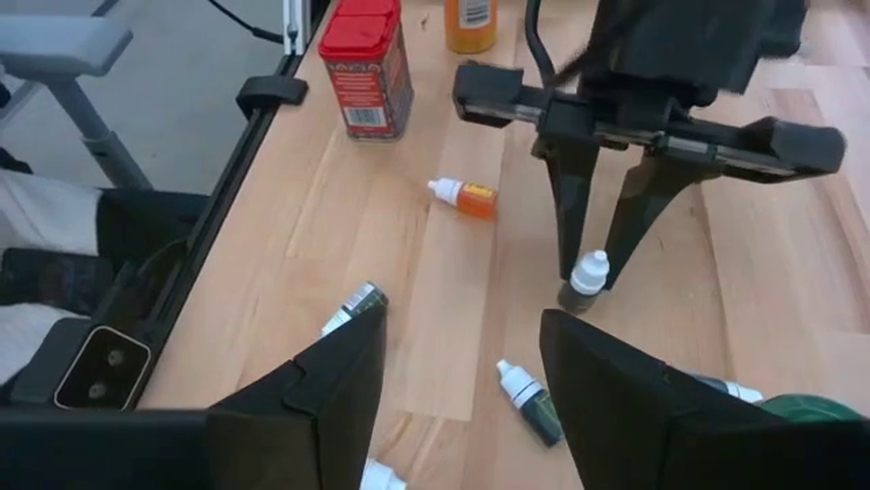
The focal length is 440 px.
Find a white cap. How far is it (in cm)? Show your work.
Location: (590, 271)
Endpoints: (571, 272), (608, 272)
Apparent span = 608 − 571 = 37 px
Actual span ≈ 1.8 cm
Distance from the camera = focal length × actual span ÷ apparent span = 440 × 1.8 ÷ 37 = 21.4 cm
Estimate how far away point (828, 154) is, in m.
0.195
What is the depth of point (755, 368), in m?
0.237
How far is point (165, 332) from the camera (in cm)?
27.8
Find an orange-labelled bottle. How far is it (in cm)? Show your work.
Location: (469, 41)
Endpoints: (445, 27), (495, 27)
Apparent span = 495 − 445 = 50 px
Actual span ≈ 4.3 cm
Distance from the camera = focal length × actual span ÷ apparent span = 440 × 4.3 ÷ 50 = 37.8 cm
